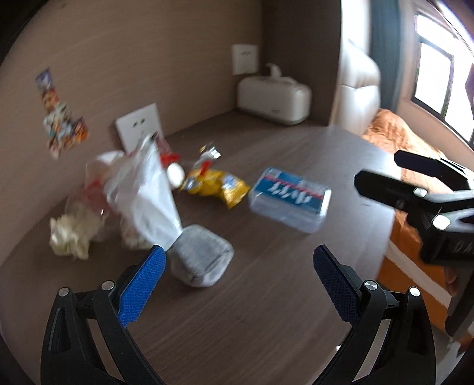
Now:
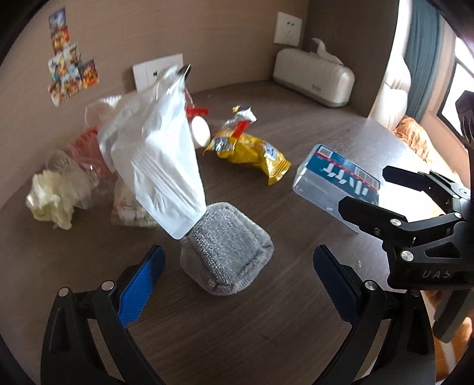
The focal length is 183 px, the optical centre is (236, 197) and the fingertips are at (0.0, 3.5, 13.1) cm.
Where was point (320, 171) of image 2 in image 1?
[267, 191]
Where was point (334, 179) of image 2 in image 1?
[277, 195]
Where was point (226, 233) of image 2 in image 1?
[196, 244]
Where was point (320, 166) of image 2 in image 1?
[267, 186]
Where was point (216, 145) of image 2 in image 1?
[187, 185]
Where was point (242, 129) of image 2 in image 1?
[207, 168]
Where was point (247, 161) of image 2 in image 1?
[211, 193]
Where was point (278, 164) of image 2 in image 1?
[236, 191]
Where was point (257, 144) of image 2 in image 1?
[218, 179]
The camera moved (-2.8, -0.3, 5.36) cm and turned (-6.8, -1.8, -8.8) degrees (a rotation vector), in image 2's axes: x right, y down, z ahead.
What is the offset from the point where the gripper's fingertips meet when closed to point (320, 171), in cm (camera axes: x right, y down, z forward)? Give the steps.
Same point in image 1: (267, 191)
Lens distortion: too large to triangulate
Depth by eye ≈ 13.9 cm
Right of the camera ≈ 6.9 cm
Down from the camera ≈ -2.2 cm
Offset = (right, down, depth) − fingertips = (6.9, -2.2, 13.9) − (0.0, 3.5, 13.1) = (6.9, -5.7, 0.8) cm
Would closing now pinch that exact spot? no
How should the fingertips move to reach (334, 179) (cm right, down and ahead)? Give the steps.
Same point in image 1: (277, 195)
Lens distortion: too large to triangulate
Depth by eye ≈ 13.5 cm
Right of the camera ≈ 8.1 cm
Down from the camera ≈ -1.6 cm
Offset = (right, down, depth) − fingertips = (8.1, -1.6, 13.5) − (0.0, 3.5, 13.1) = (8.1, -5.1, 0.4) cm
Would closing now pinch that exact spot? no
